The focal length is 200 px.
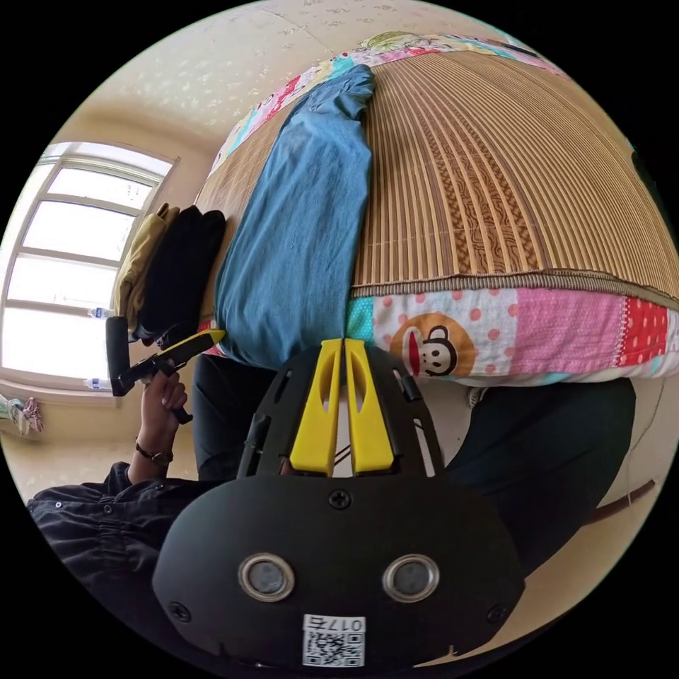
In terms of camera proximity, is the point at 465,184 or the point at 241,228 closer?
the point at 465,184

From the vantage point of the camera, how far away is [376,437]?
0.067 meters

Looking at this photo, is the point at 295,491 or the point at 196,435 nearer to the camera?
the point at 295,491

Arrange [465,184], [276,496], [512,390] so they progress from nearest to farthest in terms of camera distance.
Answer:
[276,496] < [465,184] < [512,390]

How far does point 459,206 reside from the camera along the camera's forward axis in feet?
0.450

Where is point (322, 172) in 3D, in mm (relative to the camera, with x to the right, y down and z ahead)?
(-26, -240, 214)

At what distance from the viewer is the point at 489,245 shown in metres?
0.122

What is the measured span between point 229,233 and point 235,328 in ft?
0.929

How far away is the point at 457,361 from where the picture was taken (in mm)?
157

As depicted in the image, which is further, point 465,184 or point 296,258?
point 296,258

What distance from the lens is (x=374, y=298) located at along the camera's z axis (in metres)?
0.180

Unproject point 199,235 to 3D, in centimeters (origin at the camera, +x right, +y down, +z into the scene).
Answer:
(-36.1, -28.3, 38.3)

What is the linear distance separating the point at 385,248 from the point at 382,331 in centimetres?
8.1

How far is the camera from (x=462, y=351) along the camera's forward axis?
0.150 meters

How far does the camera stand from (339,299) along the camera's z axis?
0.193 metres

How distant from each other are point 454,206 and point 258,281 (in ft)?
0.880

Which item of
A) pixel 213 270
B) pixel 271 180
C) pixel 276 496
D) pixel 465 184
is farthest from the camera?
pixel 213 270

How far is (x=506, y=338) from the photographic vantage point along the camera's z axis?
124 millimetres

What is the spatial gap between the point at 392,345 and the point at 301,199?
23.8cm

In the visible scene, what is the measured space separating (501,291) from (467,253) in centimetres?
4.2

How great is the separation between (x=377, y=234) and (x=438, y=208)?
6.7cm

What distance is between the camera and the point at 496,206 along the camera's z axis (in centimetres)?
11.6

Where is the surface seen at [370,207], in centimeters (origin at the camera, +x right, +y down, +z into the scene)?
(3.2, -15.4, 18.9)
